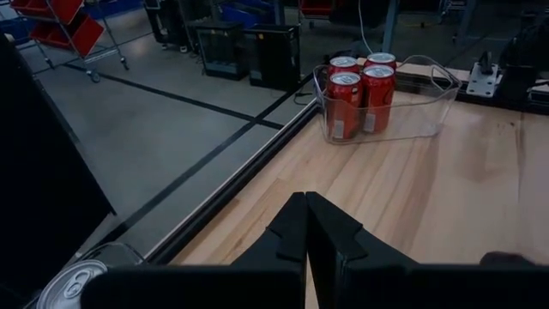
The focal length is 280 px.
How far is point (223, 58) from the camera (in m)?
3.06
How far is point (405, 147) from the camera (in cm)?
53.7
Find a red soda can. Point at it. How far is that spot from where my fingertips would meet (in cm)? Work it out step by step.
Where the fingertips would meet: pixel (302, 205), depth: about 11.0 cm
Red soda can: pixel (378, 58), depth: about 55.9 cm
Forward = object depth - fingertip depth = 55.9 - 11.0 = 44.9 cm
Right of the fingertips: about 19.6 cm
Down from the fingertips: about -21.8 cm
Straight-line distance = sqrt(forward^2 + right^2 + down^2) = sqrt(44.9^2 + 19.6^2 + (-21.8)^2) = 53.6 cm
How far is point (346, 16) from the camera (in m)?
2.81
